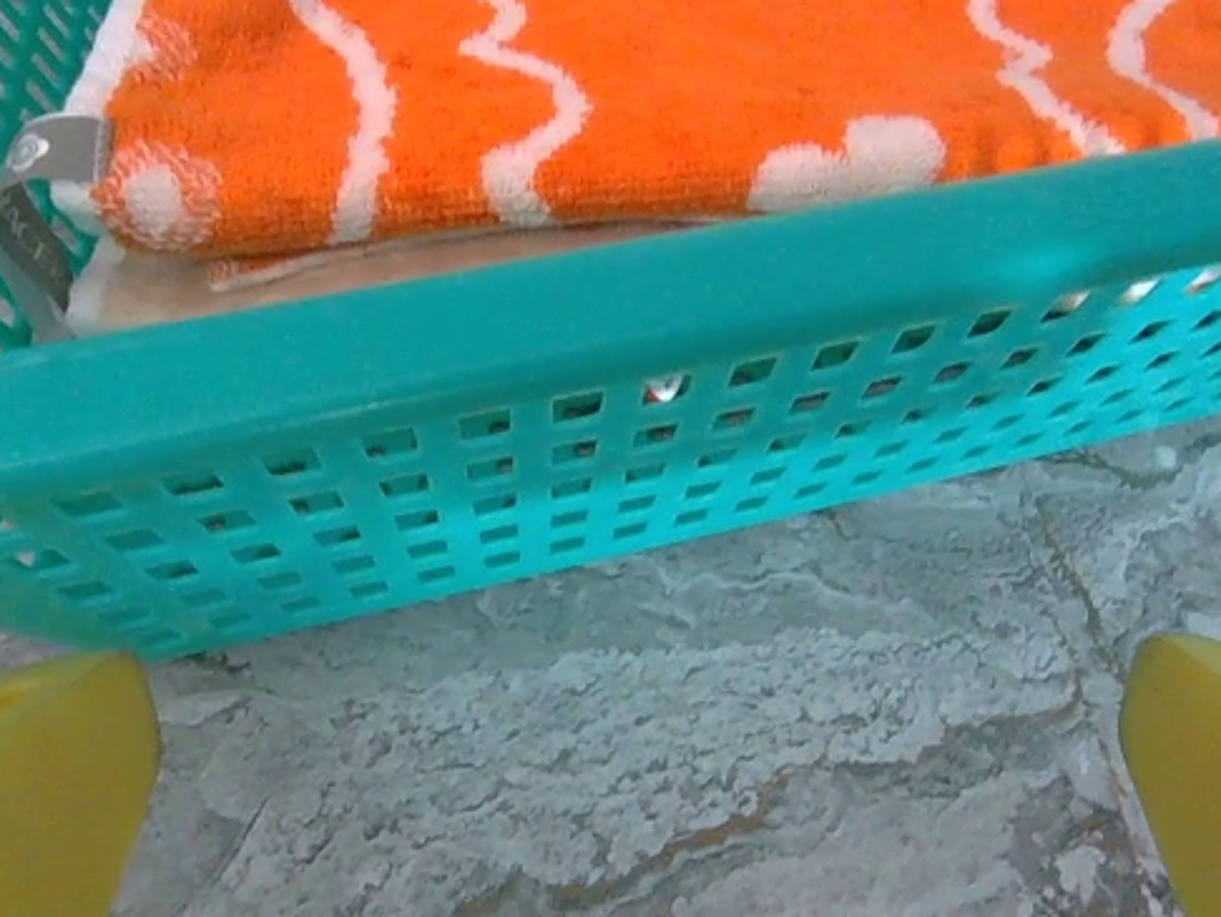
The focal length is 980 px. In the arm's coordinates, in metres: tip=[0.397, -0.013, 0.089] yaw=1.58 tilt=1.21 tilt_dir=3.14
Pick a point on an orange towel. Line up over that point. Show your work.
Orange towel: at (360, 46)
Spot straight below the gripper: (629, 894)
Offset right in the picture: about -0.050 m
Offset up in the picture: about 0.125 m
Picture right, in the arm's axes = (cos(yaw), sin(yaw)) = (cos(1.58), sin(1.58)) = (-0.009, 1.000)
Picture up, in the arm's axes = (-sin(yaw), cos(yaw)) = (-1.000, -0.009)
Move = offset right * picture right + offset up * picture up = -0.050 * (-0.009, 1.000) + 0.125 * (-1.000, -0.009) = (-0.125, -0.051) m
Goal = tip + move = (0.397, -0.013) + (-0.125, -0.051) = (0.272, -0.064) m
Distance to move = sqrt((-0.125)^2 + (-0.051)^2) = 0.135 m
Lined up before moving (within 0.02 m)? 0.135 >= 0.02, so no
